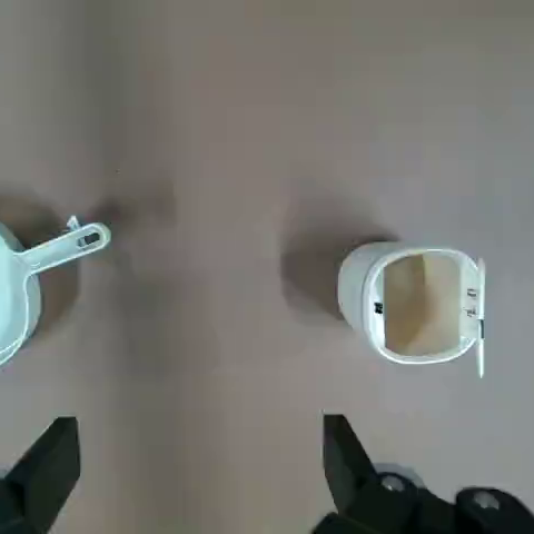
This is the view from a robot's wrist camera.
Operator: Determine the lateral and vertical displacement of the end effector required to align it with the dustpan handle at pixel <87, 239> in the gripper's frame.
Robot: Move the gripper 16.0cm left and 4.8cm up.
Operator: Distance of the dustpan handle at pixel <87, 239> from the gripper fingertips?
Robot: Close to 40.0cm.
